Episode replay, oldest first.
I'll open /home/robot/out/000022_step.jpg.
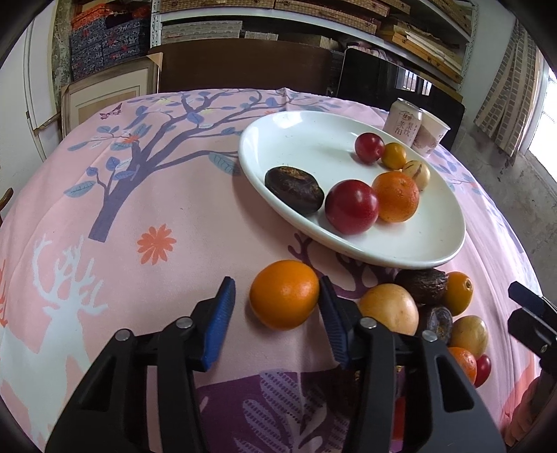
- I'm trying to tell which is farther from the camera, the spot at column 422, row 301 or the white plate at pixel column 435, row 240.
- The white plate at pixel column 435, row 240.
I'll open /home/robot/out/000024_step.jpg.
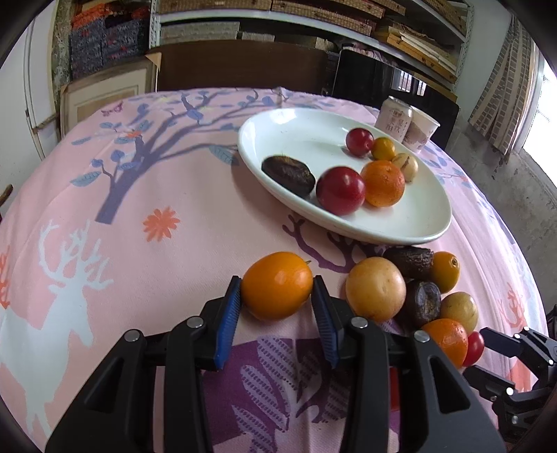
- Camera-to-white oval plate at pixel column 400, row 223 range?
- ~19.0 cm.
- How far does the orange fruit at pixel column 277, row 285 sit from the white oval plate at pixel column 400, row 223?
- ~15.5 cm.
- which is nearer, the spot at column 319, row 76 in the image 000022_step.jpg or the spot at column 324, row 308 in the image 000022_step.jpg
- The spot at column 324, row 308 in the image 000022_step.jpg.
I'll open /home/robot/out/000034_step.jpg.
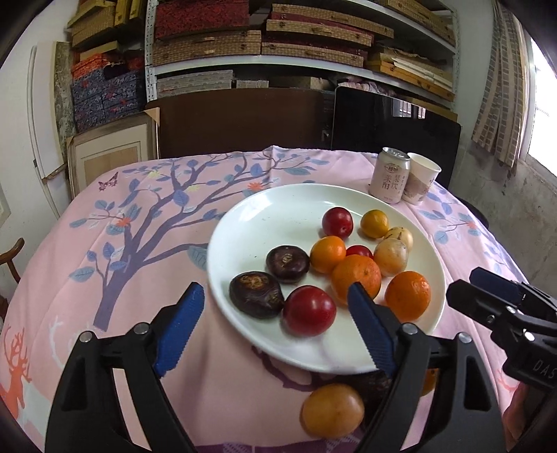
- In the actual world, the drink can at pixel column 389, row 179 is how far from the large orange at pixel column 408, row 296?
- ~24.1 cm.
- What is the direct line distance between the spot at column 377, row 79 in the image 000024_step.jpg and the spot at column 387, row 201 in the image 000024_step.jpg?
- ~107.4 cm.
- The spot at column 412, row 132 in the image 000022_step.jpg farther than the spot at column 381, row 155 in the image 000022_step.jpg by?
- ~6.7 cm.
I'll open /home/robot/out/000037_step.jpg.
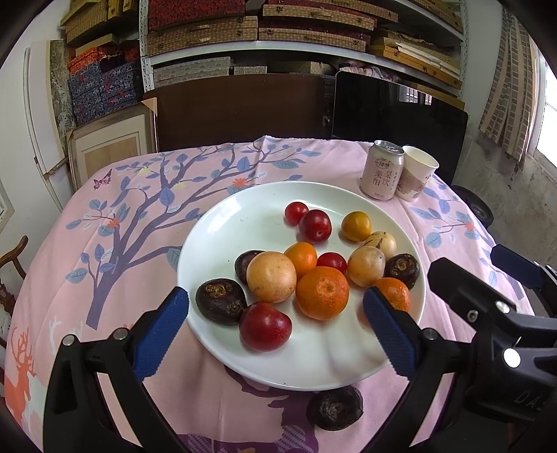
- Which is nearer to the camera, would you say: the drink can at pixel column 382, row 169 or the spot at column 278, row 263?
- The spot at column 278, row 263.
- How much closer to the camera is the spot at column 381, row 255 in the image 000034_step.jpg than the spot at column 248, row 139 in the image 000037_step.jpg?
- 79.4 cm.
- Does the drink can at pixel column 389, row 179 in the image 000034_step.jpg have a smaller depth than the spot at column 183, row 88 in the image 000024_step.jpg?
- Yes.
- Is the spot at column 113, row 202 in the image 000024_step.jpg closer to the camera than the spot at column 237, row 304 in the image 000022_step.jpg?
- No.
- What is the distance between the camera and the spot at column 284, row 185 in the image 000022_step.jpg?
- ~15.2 cm.
